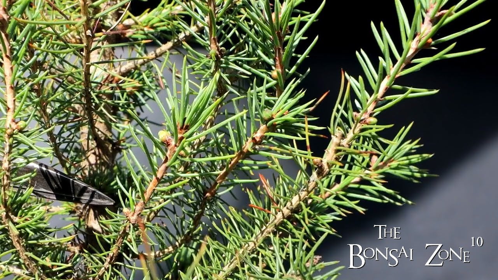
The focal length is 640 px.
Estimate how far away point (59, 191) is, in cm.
21.0
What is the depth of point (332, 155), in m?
0.191
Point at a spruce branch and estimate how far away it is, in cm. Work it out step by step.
Position in the image: (213, 190)
Endpoints: (159, 257), (265, 124)
Size in pixels = sqrt((265 - 159)**2 + (257 - 124)**2) = 170 px
Actual size ~ 5.7 cm
Depth = focal length * actual size / size in pixels = 640 * 5.7 / 170 = 21.5 cm
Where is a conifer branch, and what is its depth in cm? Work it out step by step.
Position in the image: (328, 154)
Endpoints: (224, 278), (439, 13)
Size in pixels = sqrt((439 - 224)**2 + (278 - 13)**2) = 341 px
Actual size ~ 10.3 cm
Depth = focal length * actual size / size in pixels = 640 * 10.3 / 341 = 19.3 cm
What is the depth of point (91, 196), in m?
0.213
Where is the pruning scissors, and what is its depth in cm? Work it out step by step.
Position in the image: (60, 186)
Endpoints: (17, 171), (113, 203)
Size in pixels = sqrt((113 - 17)**2 + (203 - 171)**2) = 101 px
Actual size ~ 3.3 cm
Depth = focal length * actual size / size in pixels = 640 * 3.3 / 101 = 20.9 cm
